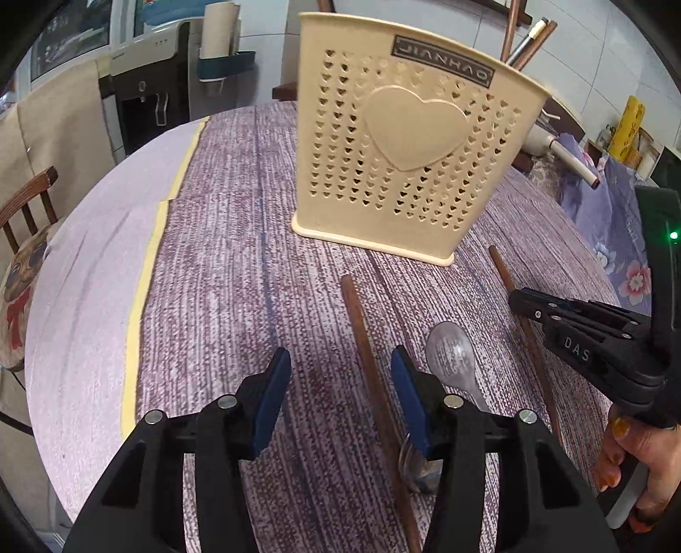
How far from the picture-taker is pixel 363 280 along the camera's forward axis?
17.2cm

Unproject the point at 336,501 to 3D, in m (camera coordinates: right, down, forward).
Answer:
(-0.002, 0.101, 0.091)

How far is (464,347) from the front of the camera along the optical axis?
0.453 ft

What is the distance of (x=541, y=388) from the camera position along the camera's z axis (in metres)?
0.138

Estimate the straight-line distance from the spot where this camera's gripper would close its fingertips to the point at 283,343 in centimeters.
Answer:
3.3

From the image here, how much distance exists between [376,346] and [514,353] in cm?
10.6

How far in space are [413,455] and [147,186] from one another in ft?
1.057

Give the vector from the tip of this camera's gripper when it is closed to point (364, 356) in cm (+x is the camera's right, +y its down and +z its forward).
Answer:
(1.3, 0.4, 0.9)

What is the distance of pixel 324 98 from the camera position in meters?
0.111

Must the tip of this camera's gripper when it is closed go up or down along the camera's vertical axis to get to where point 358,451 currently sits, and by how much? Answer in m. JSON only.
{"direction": "down", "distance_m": 0.046}

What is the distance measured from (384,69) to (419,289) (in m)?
0.139

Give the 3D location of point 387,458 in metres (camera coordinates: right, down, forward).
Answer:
(0.023, 0.086, 0.107)

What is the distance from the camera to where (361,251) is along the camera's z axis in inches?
7.54

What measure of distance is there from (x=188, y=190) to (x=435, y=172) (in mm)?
219

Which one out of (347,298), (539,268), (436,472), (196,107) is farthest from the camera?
(196,107)

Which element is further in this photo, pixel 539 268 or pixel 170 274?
pixel 539 268

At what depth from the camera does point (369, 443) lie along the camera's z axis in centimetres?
11.1

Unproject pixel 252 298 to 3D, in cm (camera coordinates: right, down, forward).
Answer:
(-5.4, 0.8, 15.2)

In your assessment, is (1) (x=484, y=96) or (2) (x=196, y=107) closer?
(1) (x=484, y=96)

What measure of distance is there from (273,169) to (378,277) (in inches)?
6.58

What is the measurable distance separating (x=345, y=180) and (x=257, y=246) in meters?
0.077

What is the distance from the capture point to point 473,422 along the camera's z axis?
6.1 cm

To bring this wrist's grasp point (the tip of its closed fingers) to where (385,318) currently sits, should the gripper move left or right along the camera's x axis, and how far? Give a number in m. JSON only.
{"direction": "right", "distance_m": 0.027}

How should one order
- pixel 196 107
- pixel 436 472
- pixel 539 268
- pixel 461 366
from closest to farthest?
1. pixel 436 472
2. pixel 461 366
3. pixel 539 268
4. pixel 196 107

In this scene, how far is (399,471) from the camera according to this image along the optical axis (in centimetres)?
10.3

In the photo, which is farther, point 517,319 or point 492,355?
point 517,319

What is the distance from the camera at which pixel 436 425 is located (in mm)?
65
